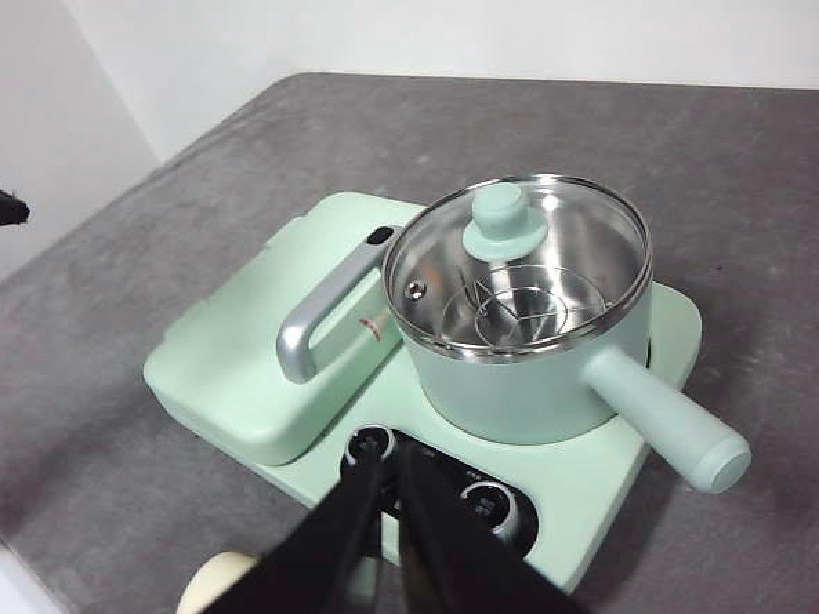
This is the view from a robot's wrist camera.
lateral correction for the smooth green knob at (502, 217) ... Right.
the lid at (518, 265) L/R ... Right.
